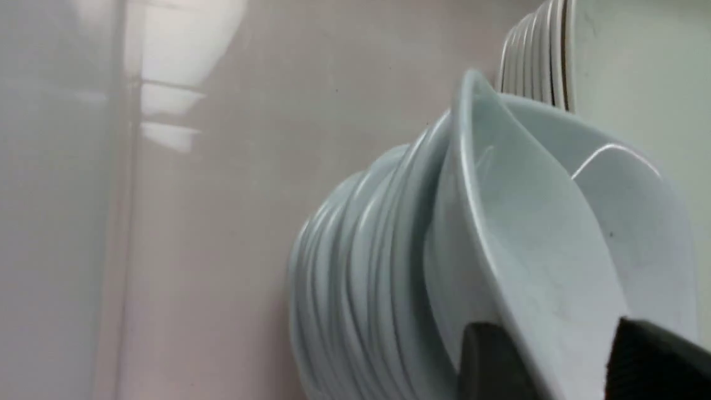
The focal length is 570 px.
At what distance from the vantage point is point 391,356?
0.141 m

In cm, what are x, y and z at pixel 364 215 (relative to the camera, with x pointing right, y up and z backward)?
(0.3, -0.4, -16.1)

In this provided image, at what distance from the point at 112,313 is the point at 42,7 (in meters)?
0.134

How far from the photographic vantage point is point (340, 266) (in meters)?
0.161

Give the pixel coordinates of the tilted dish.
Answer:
(536,249)

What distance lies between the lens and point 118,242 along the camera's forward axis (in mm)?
235

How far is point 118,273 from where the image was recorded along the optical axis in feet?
0.760

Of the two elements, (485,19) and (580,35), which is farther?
(485,19)

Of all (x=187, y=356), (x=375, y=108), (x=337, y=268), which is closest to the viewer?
(x=337, y=268)

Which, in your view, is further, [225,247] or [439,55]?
[439,55]

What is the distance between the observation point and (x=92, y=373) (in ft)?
0.716

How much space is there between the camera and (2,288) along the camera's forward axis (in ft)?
0.702

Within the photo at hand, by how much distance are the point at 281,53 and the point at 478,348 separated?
22.8 centimetres

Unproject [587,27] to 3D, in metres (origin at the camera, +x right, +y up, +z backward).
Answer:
(0.111, 0.083, -0.279)

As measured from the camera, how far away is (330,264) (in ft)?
0.556

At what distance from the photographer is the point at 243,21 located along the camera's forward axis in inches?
11.32

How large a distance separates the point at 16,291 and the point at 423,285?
0.164 meters

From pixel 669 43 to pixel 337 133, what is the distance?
0.193 meters
